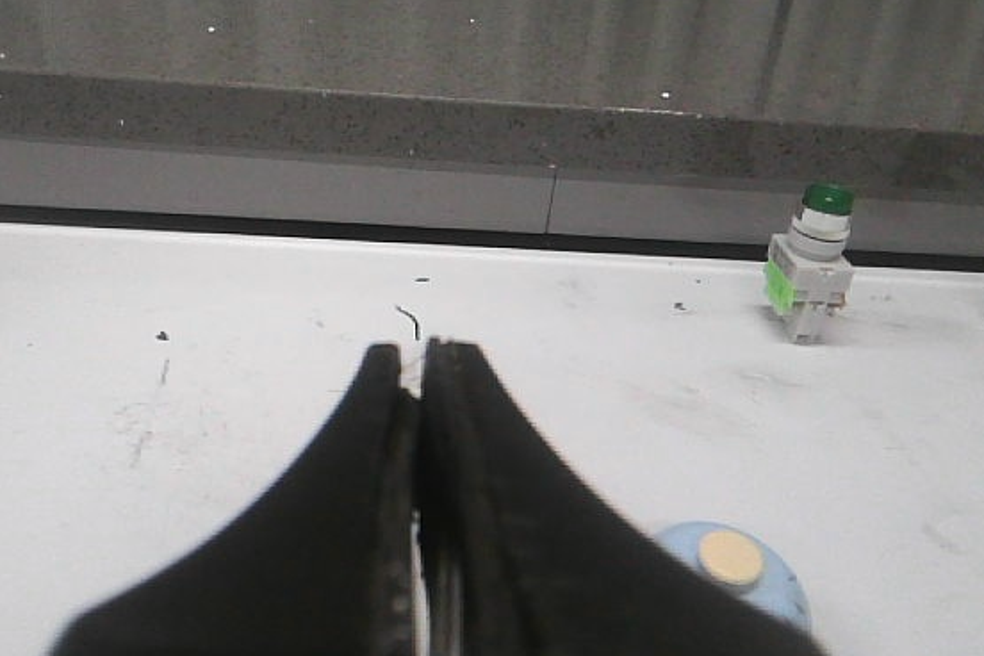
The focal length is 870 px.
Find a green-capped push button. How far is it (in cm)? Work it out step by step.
Location: (831, 200)
Opposite edges: (803, 199), (852, 199)
Apparent size = 852 - 803 = 49 px
Actual size ~ 2.4 cm
Distance from the camera = focal length * actual size / apparent size = 870 * 2.4 / 49 = 42.6 cm
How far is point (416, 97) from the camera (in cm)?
50.4
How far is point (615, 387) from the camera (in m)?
0.425
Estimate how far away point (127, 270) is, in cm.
49.1
